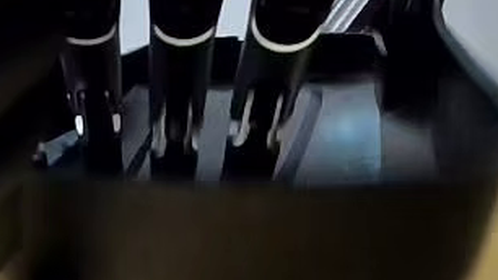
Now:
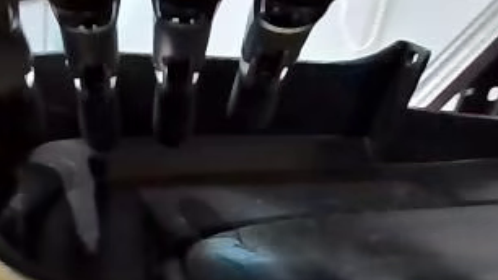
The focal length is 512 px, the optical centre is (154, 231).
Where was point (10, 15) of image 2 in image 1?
on the gripper
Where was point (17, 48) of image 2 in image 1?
on the gripper
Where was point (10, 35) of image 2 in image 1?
on the gripper
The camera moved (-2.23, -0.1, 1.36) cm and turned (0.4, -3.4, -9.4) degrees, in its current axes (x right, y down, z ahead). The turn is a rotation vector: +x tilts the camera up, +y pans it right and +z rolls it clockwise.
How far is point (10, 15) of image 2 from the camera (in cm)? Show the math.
Same point in image 1: it moves with the camera, so can't triangulate
Depth ≈ 6.5 cm
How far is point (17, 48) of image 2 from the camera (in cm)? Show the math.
Same point in image 1: it moves with the camera, so can't triangulate
Depth ≈ 6.7 cm
